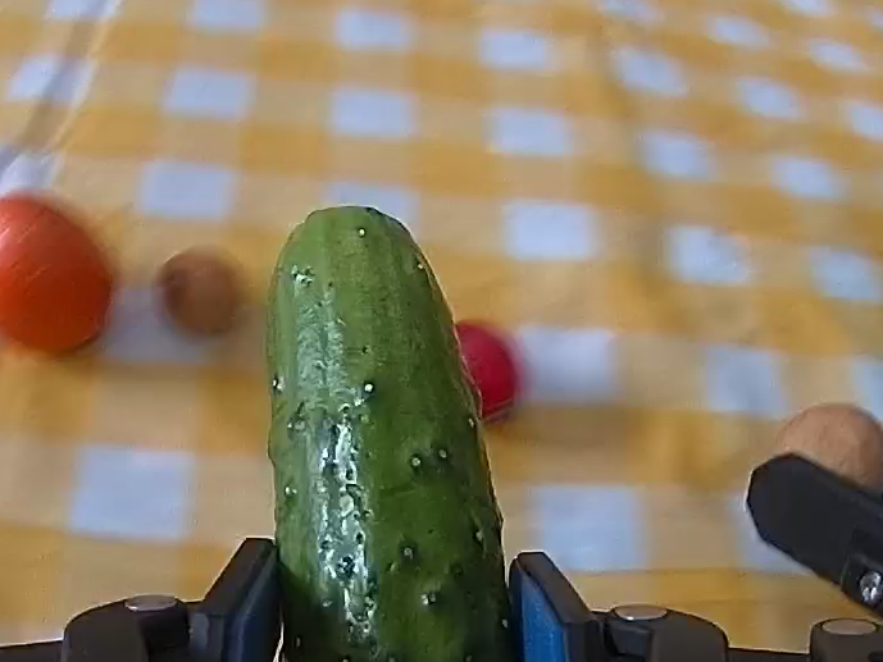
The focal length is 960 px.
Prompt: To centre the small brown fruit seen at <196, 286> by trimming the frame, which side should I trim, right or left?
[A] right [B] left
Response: A

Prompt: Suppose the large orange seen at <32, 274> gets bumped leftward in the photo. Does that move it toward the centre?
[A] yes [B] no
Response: B

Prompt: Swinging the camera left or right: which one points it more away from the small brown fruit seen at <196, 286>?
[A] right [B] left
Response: A

